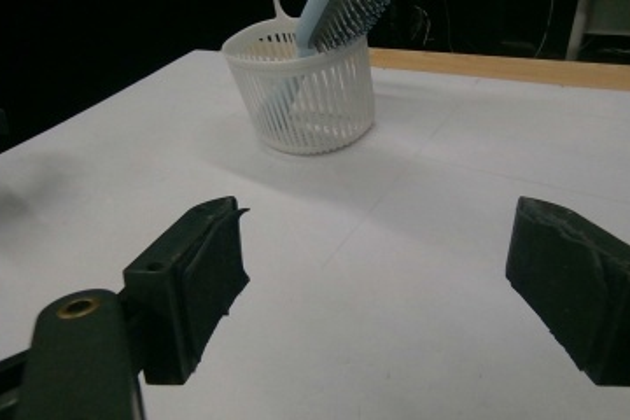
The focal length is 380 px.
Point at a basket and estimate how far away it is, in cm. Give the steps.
Position in the image: (301, 93)
Edges: (244, 100), (365, 50)
Span in pixels = √((365 − 244)² + (100 − 50)²) = 131 px
Real span ≈ 11.5 cm
Distance = focal length × real span / span in pixels = 380 × 11.5 / 131 = 33.4 cm
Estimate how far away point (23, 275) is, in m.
0.31
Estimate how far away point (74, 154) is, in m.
0.46
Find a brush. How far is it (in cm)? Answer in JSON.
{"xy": [335, 20], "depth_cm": 26.9}
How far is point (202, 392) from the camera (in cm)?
20.7
